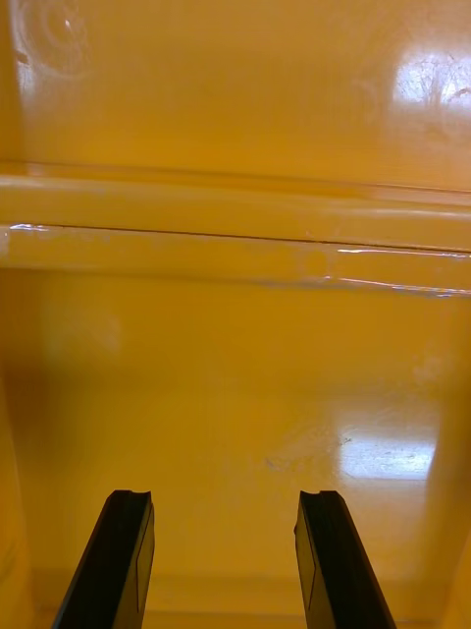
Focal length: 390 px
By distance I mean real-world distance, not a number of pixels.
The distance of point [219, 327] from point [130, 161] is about 9.3 centimeters.
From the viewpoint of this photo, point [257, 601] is 28.1 centimeters away.
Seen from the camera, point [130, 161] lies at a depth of 18.0 centimeters.
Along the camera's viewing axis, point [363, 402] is 22.6 centimeters out.
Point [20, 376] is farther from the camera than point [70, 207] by 9.4 centimeters.
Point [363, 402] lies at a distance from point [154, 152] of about 17.6 centimeters.
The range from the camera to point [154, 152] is 17.9 centimeters.
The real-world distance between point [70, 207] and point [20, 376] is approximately 13.4 centimeters.
